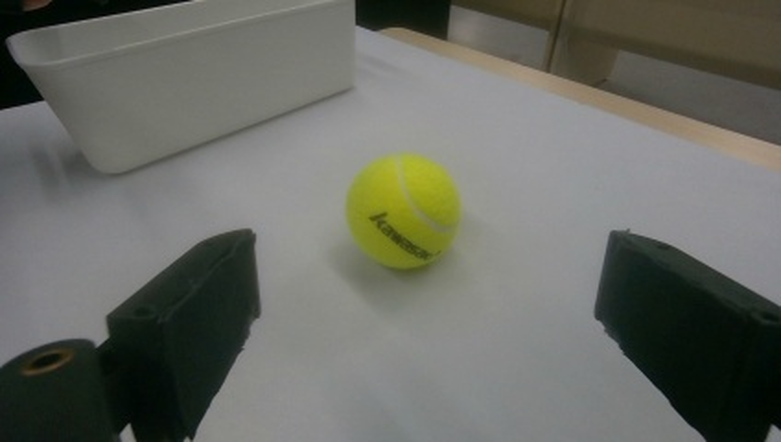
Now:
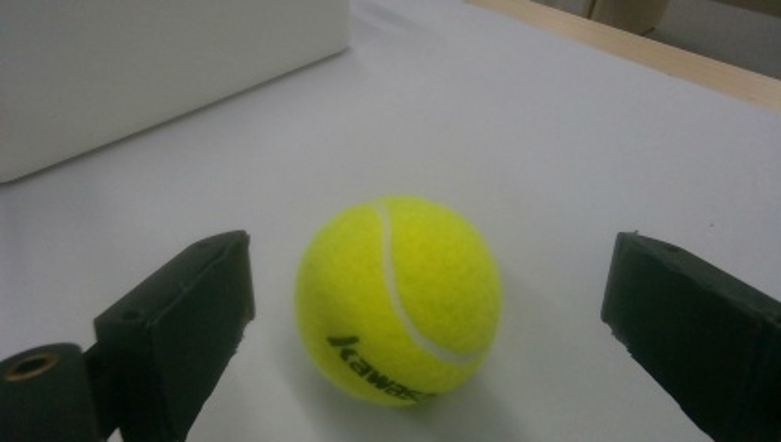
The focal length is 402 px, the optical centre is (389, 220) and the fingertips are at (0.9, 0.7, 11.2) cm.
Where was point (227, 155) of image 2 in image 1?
[273, 156]
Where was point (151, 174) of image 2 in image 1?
[222, 168]
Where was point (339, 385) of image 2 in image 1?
[373, 252]
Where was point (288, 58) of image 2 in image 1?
[311, 92]
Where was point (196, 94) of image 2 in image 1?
[248, 116]
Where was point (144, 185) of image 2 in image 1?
[218, 175]
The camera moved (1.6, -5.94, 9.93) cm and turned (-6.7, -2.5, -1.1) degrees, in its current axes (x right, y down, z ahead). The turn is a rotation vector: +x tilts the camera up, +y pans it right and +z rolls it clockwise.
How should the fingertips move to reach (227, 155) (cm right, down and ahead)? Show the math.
Same point in image 1: (273, 156)
Lens distortion: small
With the camera's turn undone = (273, 156) rotated by (6.7, 2.5, 1.1) degrees = (291, 106)
Shift in x = 291 − 227 = 64 px
Pixels from centre = 291 − 389 = -98 px
Depth = (focal length × move right − pixels from centre × move ahead) / shift = (402 × 1.6 − (-98) × 9.93) / 64 = (643.2 − (-973.14)) / 64 = 1616.34 / 64 = 25.3 cm
Right of the camera = (x − centre x) × depth / focal length = (227 − 389) × 25.3 / 402 = -10.2 cm
Down from the camera = (y − centre y) × depth / focal length = (155 − 220) × 25.3 / 402 = -4.1 cm
From the fingertips = (right, down, depth) − fingertips = (-10.2, -4.1, 25.3) − (0.9, 0.7, 11.2) = (-11.1, -4.8, 14.1) cm
Is that point where the fingertips would close? no
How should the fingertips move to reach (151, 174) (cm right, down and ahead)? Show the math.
Same point in image 1: (222, 168)
Lens distortion: small
With the camera's turn undone = (222, 168) rotated by (6.7, 2.5, 1.1) degrees = (240, 117)
Shift in x = 240 − 151 = 89 px
Pixels from centre = 240 − 389 = -149 px
Depth = (focal length × move right − pixels from centre × move ahead) / shift = (402 × 1.6 − (-149) × 9.93) / 89 = (643.2 − (-1479.57)) / 89 = 2122.77 / 89 = 23.9 cm
Right of the camera = (x − centre x) × depth / focal length = (151 − 389) × 23.9 / 402 = -14.1 cm
Down from the camera = (y − centre y) × depth / focal length = (174 − 220) × 23.9 / 402 = -2.7 cm
From the fingertips = (right, down, depth) − fingertips = (-14.1, -2.7, 23.9) − (0.9, 0.7, 11.2) = (-15.0, -3.4, 12.7) cm
Is that point where the fingertips would close? no
